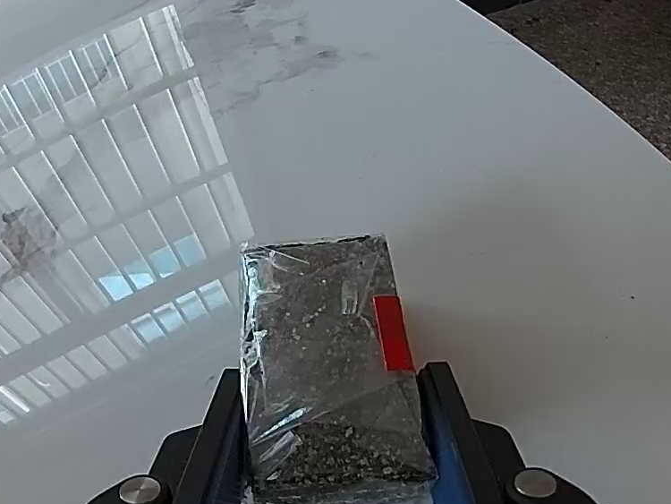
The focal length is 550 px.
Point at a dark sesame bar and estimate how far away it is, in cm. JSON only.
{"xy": [329, 365], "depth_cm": 10.8}
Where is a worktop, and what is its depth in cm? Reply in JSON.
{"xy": [607, 352], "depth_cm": 12.7}
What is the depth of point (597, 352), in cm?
12.7
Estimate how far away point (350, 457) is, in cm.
9.7
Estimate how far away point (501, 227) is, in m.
0.158
